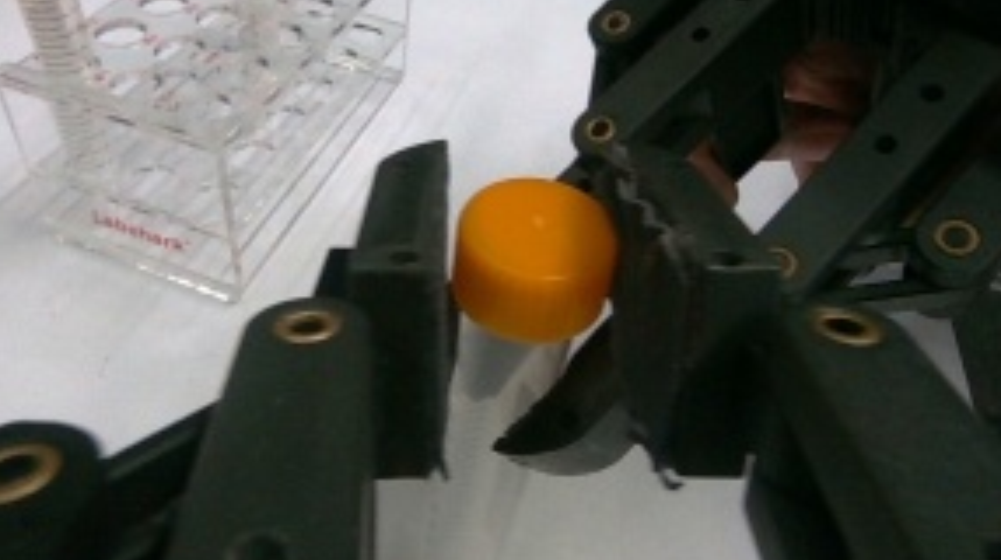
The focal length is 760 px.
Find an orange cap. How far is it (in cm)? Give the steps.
Position in the image: (537, 243)
Endpoints: (533, 180), (533, 341)
Apparent size = 341 - 180 = 161 px
Actual size ≈ 2.1 cm
Distance from the camera = focal length × actual size / apparent size = 760 × 2.1 / 161 = 9.9 cm
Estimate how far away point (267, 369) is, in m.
0.064
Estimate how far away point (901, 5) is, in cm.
12.4
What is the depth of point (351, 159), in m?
0.330
